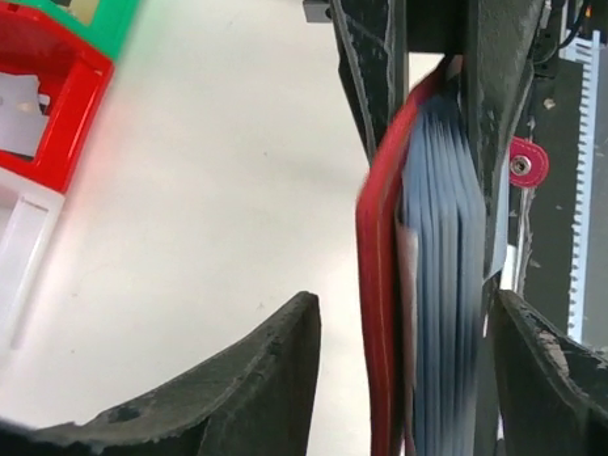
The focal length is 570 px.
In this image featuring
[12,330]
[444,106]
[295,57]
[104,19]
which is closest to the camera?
[444,106]

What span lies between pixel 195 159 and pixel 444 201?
1.376ft

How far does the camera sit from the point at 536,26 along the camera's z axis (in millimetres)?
127

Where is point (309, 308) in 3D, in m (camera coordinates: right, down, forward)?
(0.002, 0.018, 0.132)

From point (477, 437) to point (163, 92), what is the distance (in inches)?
15.57

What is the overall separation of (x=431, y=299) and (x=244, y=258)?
1.237 ft

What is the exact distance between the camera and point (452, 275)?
0.110 m

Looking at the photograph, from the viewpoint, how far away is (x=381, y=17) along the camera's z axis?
130mm

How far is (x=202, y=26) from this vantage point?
55.0 cm

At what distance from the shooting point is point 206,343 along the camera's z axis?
0.458 metres

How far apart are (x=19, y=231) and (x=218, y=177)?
0.147 metres

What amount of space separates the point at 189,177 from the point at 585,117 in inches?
15.03

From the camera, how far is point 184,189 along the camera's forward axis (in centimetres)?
49.8

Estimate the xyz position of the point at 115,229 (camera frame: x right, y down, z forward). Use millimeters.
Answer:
(-145, 2, 486)

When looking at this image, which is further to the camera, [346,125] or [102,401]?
[346,125]

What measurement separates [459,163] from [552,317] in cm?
39.9

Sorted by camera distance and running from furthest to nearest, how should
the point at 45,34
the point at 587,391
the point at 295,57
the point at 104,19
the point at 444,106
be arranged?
1. the point at 295,57
2. the point at 104,19
3. the point at 45,34
4. the point at 444,106
5. the point at 587,391

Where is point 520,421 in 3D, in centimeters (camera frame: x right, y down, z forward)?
(4.0, 3.6, 9.9)

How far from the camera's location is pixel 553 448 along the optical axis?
76 mm

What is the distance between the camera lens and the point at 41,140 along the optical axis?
0.461 metres

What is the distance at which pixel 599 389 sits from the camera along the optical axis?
3.01 inches

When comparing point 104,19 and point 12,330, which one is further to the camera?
point 104,19

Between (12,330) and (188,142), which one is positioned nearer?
(12,330)
